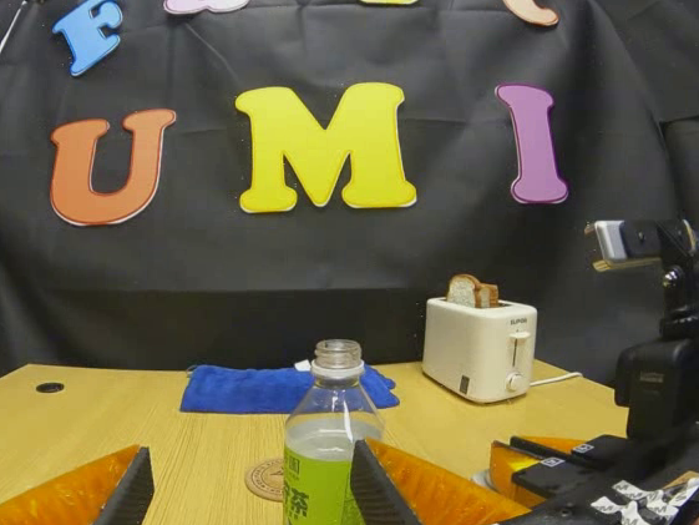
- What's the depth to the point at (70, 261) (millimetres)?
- I'd say 631 millimetres.
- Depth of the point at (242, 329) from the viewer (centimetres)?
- Around 69.0 centimetres.
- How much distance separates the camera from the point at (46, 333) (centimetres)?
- Estimated at 61.9 centimetres.
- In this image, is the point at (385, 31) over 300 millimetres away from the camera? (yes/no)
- Yes.
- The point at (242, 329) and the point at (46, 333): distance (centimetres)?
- Best guess: 41.7 centimetres.
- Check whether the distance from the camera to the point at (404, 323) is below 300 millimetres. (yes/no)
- No.
